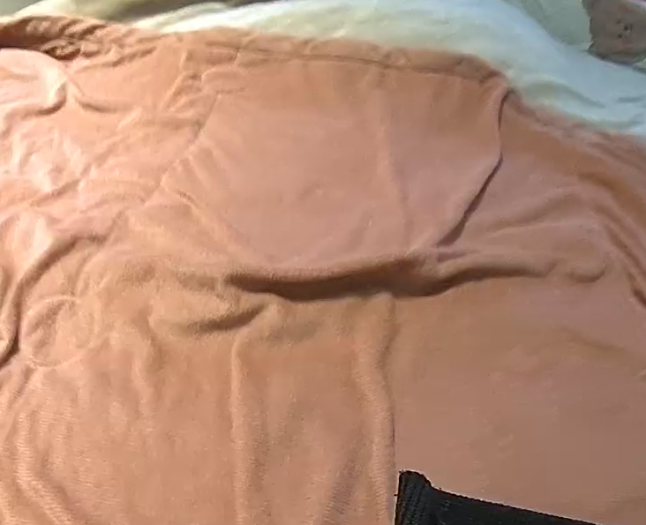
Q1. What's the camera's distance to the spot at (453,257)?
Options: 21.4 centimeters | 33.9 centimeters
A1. 33.9 centimeters

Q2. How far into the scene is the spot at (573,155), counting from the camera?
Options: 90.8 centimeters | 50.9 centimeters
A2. 50.9 centimeters

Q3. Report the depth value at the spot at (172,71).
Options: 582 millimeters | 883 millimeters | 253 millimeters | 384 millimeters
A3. 582 millimeters

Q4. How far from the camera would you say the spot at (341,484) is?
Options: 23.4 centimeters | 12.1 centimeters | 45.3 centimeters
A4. 23.4 centimeters

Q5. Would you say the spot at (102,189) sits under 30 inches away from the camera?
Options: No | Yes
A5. Yes

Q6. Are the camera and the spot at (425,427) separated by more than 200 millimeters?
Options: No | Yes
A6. Yes

